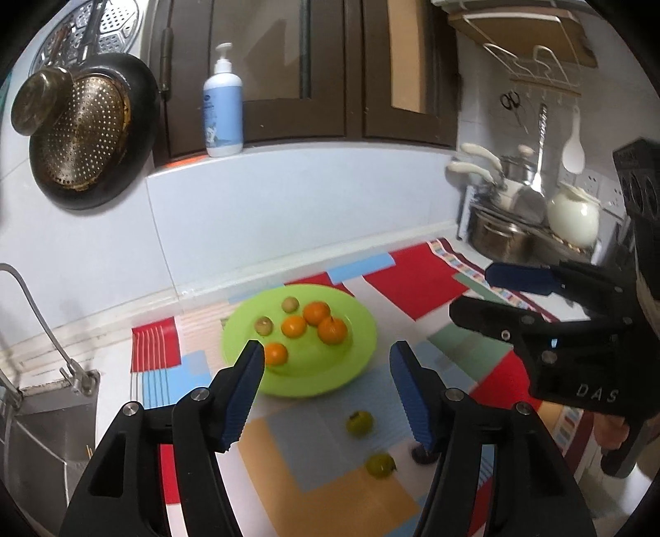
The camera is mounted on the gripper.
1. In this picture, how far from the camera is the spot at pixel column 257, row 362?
105 millimeters.
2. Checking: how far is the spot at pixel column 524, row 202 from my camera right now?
457 millimeters.
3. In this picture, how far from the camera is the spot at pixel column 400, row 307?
419 millimeters.
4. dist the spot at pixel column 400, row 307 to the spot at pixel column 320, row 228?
202 millimeters.
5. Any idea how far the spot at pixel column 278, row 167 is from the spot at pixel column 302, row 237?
135 millimeters.
